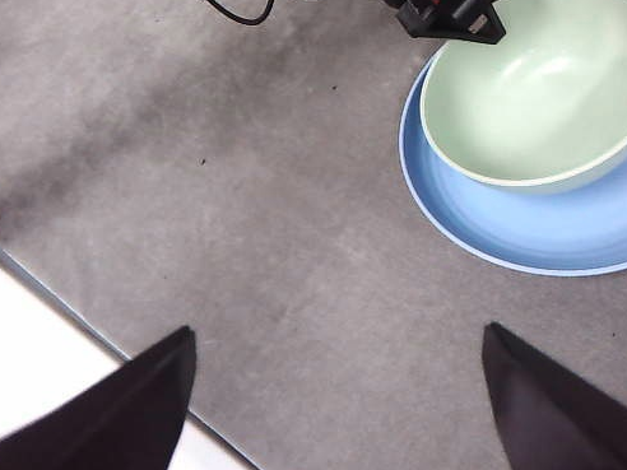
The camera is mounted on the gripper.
(1) How far would I have to move to get from the spot at (595, 119) to the spot at (483, 469) in a straight line? (in mm)
Solution: 219 mm
(2) distance from camera to the spot at (626, 417)? (in mm)
Solution: 82 mm
(3) depth from camera for the spot at (199, 41)
(in mm)
Solution: 525 mm
